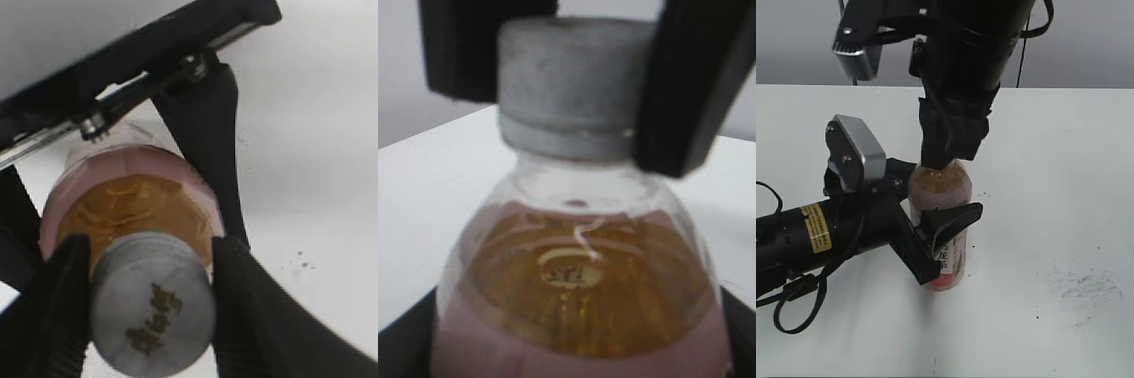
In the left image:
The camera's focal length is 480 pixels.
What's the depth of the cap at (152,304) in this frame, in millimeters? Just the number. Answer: 105
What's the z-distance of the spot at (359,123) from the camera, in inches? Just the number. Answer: 13.1
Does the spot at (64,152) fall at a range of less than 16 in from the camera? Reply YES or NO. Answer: YES
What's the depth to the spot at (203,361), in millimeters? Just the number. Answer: 350
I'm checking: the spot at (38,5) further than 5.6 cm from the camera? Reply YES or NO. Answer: YES
